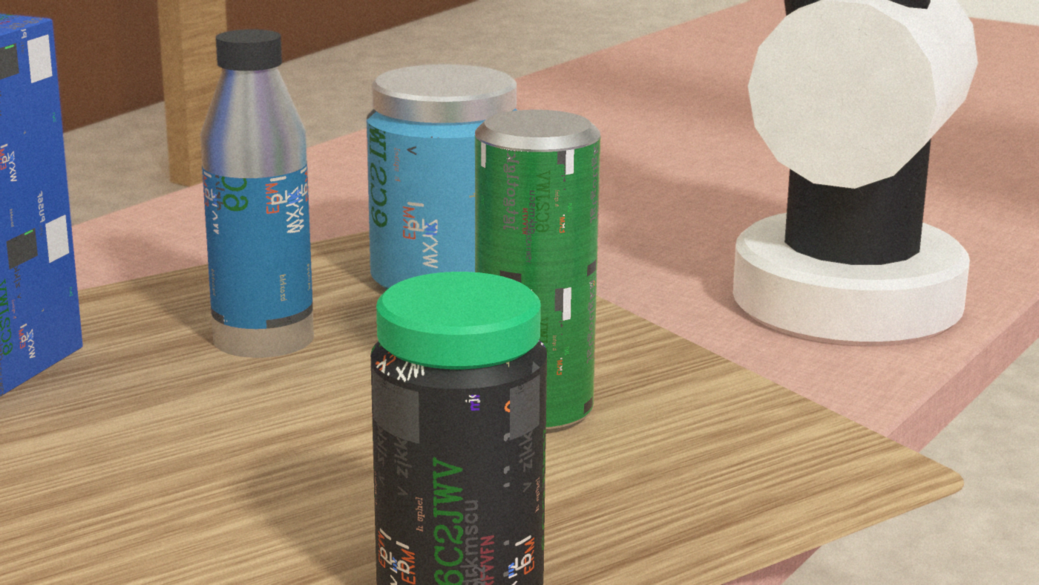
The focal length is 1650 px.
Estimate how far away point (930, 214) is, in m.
1.01
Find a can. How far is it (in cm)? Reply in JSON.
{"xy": [545, 237], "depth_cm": 68.4}
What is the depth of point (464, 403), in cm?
53.6
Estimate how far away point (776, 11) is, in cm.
160.7
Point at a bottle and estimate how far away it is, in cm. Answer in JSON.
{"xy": [256, 203], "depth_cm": 76.9}
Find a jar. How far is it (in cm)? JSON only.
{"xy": [459, 432], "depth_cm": 54.0}
